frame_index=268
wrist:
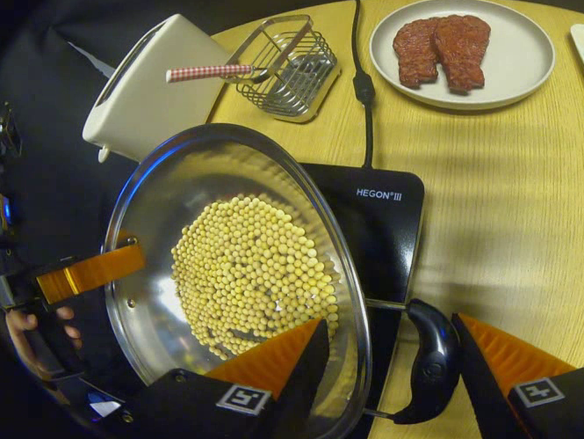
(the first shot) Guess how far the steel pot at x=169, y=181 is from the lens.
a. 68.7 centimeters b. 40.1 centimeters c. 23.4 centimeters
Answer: c. 23.4 centimeters
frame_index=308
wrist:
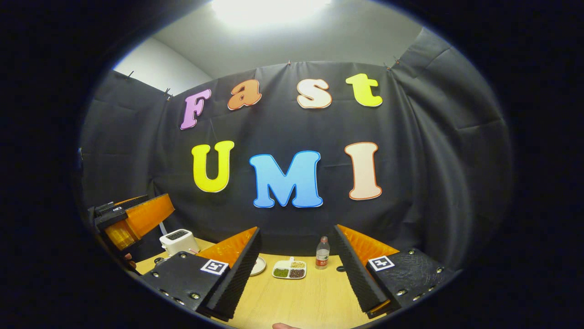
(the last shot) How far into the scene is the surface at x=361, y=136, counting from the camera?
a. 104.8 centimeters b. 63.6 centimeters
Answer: b. 63.6 centimeters
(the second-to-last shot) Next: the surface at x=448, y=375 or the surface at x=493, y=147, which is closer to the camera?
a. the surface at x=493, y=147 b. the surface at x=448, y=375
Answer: b. the surface at x=448, y=375
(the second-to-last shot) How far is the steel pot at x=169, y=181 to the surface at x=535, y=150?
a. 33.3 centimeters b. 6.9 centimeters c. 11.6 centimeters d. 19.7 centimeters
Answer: a. 33.3 centimeters
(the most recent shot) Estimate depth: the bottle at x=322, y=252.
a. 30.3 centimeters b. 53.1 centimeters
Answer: b. 53.1 centimeters
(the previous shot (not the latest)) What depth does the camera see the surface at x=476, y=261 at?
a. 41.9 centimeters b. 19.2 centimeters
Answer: b. 19.2 centimeters
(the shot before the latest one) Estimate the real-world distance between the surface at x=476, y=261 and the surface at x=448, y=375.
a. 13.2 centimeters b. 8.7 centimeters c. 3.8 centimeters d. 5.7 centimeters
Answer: a. 13.2 centimeters
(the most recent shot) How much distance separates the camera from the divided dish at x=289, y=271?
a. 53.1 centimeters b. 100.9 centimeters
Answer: a. 53.1 centimeters
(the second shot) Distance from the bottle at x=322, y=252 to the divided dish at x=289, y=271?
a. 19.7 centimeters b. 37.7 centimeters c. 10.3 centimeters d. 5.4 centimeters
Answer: a. 19.7 centimeters
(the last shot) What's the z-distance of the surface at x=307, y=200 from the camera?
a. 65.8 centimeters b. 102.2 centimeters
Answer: a. 65.8 centimeters
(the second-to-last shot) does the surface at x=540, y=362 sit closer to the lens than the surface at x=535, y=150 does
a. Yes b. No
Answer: a. Yes
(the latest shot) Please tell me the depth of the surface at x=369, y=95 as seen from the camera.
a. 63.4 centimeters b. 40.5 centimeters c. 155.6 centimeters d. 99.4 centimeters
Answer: a. 63.4 centimeters
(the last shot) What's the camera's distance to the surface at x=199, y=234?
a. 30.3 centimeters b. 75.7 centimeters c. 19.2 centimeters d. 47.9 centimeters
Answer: b. 75.7 centimeters
